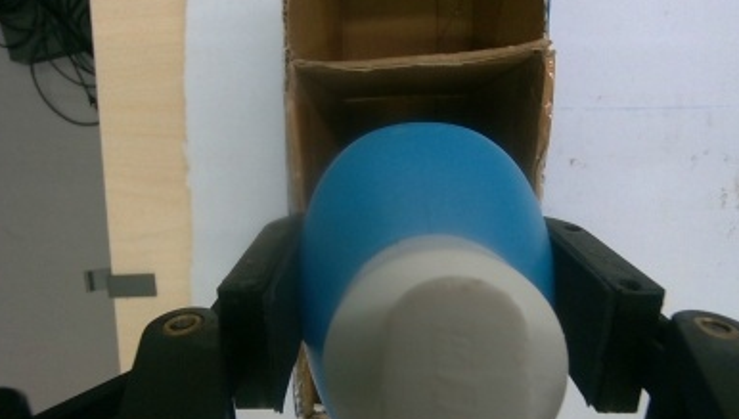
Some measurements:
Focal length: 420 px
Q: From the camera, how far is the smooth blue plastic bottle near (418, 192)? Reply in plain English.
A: In this image, the depth of the smooth blue plastic bottle near (418, 192) is roughly 8.0 cm.
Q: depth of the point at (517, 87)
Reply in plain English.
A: The scene depth at the point at (517, 87) is 17.4 cm.
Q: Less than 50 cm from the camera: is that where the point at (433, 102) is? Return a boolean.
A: True
